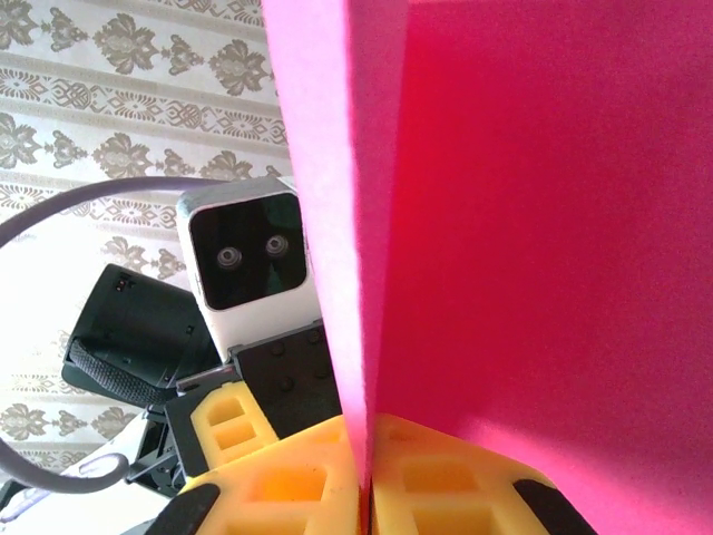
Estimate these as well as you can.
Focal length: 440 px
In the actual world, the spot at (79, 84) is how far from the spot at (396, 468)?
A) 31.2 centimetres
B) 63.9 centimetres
B)
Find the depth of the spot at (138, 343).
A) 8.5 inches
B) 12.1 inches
A)
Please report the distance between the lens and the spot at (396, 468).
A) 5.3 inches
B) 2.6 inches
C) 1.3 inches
B)
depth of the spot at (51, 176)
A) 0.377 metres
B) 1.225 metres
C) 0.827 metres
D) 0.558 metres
D)
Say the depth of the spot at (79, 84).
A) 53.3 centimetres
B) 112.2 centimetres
A)
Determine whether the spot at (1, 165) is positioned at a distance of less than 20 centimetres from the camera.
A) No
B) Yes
A)
